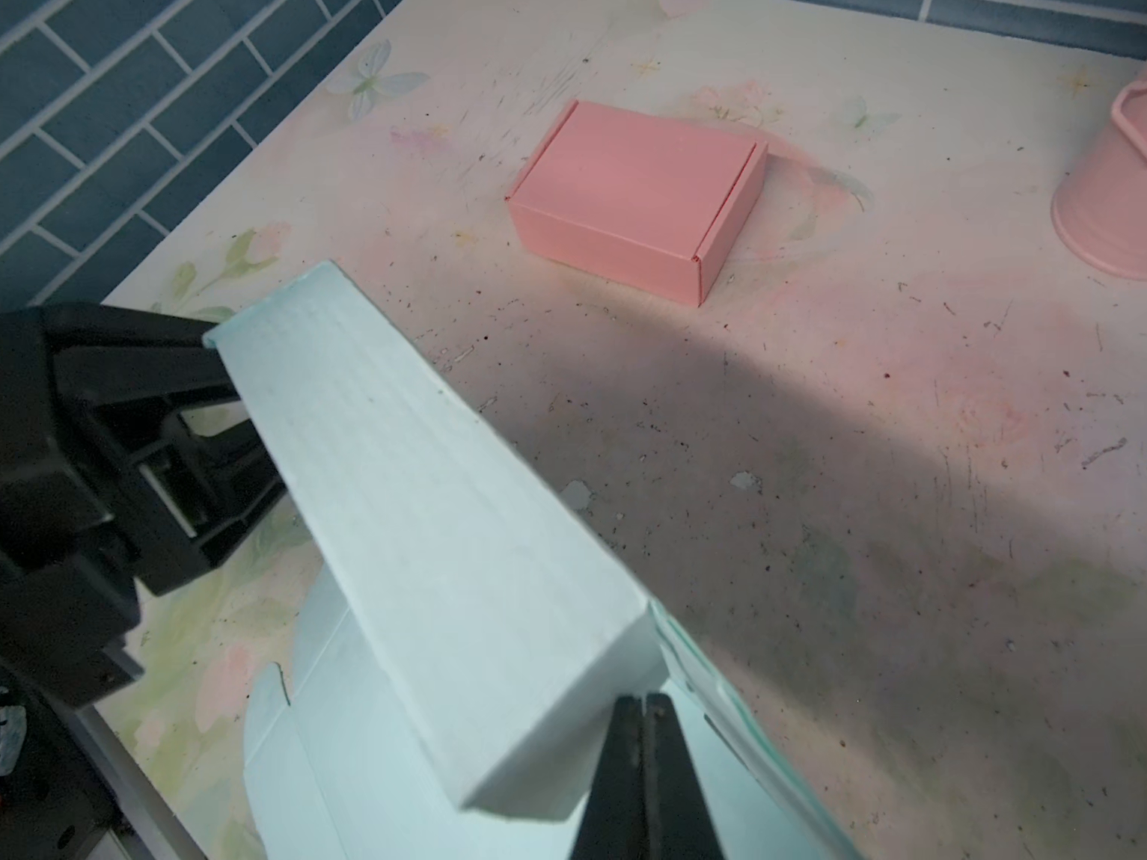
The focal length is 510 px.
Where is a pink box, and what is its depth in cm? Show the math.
Pixel: (633, 194)
Endpoints: (605, 277), (659, 117)
Size in pixels = sqrt((659 - 605)**2 + (277 - 117)**2) = 169 px
Real size ~ 11.3 cm
Depth = focal length * real size / size in pixels = 510 * 11.3 / 169 = 34.1 cm
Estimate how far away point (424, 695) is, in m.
0.08
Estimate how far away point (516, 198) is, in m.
0.35
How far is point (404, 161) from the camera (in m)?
0.46
